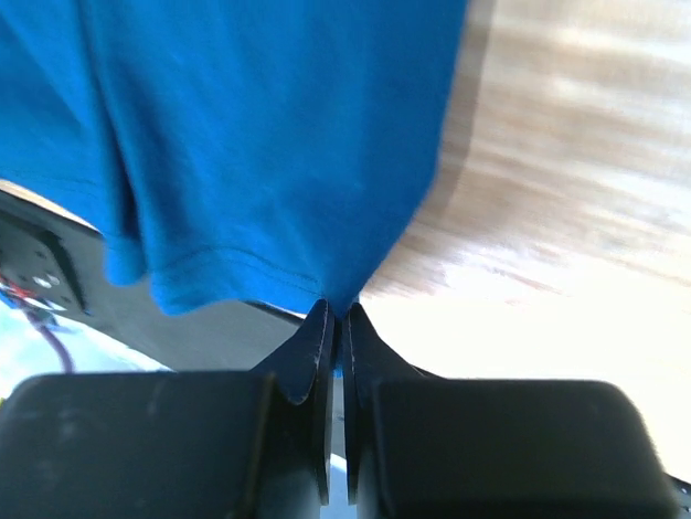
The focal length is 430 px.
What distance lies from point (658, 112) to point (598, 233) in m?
0.032

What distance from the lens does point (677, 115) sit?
0.087 metres

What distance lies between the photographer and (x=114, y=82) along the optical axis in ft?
0.460

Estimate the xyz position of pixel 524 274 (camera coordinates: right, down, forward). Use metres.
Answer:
(0.053, 0.004, 0.128)

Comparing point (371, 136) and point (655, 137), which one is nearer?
point (655, 137)

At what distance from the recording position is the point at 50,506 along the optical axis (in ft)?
0.094

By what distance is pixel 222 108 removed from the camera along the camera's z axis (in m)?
0.131

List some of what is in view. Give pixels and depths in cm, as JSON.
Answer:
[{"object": "blue cloth", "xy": [258, 140], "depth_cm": 13.2}]

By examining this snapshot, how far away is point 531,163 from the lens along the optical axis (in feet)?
0.350

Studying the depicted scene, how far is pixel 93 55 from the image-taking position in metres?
0.138

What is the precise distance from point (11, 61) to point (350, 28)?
0.144 meters

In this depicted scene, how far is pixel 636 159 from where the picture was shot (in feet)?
0.314

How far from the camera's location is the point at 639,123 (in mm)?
91

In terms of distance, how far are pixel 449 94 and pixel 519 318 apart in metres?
0.076

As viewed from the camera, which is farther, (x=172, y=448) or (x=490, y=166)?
(x=490, y=166)

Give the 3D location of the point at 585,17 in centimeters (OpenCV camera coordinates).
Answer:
(4.7, -4.8, 8.4)

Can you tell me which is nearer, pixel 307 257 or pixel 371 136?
pixel 371 136

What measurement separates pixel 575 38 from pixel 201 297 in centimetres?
16.1
